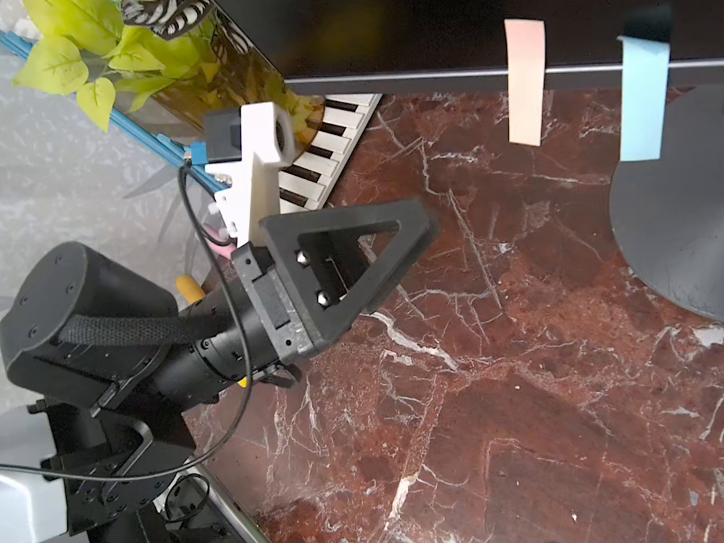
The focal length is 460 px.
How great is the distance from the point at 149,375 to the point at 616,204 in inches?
14.61

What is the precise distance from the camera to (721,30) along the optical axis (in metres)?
0.19

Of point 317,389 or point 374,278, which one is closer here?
point 374,278

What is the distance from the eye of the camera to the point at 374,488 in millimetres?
408

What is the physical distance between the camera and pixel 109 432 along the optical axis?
268 mm

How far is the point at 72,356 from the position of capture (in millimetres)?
237

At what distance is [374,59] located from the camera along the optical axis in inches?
11.82

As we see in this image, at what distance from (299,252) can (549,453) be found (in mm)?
257

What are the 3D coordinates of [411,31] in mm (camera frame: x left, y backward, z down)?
(-29, -267, -126)

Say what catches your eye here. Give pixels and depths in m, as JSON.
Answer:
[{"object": "pink sticky note", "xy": [525, 81], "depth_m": 0.257}]

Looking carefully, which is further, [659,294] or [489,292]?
[489,292]

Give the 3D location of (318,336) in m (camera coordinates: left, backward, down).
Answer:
(0.020, -0.218, 0.029)

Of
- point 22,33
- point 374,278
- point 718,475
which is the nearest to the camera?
point 374,278

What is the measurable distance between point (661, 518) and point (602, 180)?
25.6cm

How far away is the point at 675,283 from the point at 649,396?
81mm

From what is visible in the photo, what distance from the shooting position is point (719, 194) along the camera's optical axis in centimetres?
33.9

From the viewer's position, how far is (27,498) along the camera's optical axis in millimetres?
246

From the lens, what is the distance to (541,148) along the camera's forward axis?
447 mm
